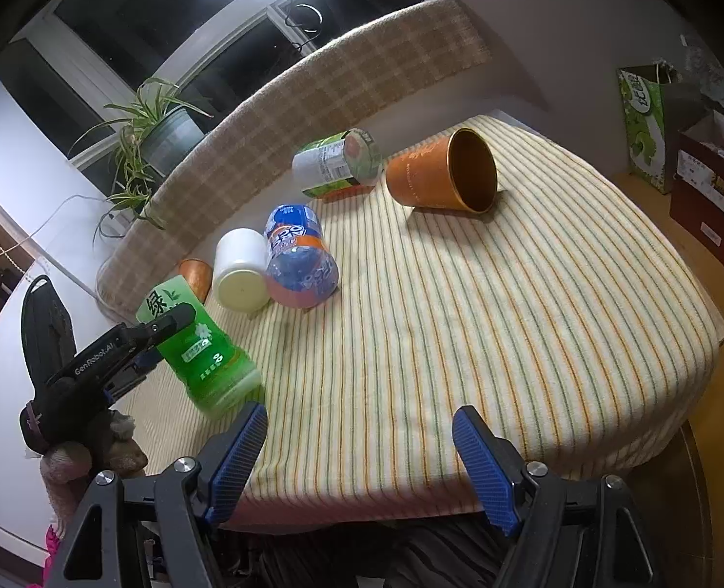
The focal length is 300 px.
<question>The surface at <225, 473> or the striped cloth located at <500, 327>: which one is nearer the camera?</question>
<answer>The surface at <225, 473> is closer.</answer>
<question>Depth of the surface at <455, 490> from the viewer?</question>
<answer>Close to 13.3 cm.</answer>
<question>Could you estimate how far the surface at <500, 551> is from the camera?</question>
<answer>The depth is 19.8 cm.</answer>
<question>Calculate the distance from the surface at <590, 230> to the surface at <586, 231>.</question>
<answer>approx 0.3 cm</answer>
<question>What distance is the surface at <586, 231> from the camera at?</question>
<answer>It's 16.8 cm away.</answer>
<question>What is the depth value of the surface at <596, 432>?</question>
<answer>Maybe 10.5 cm.</answer>
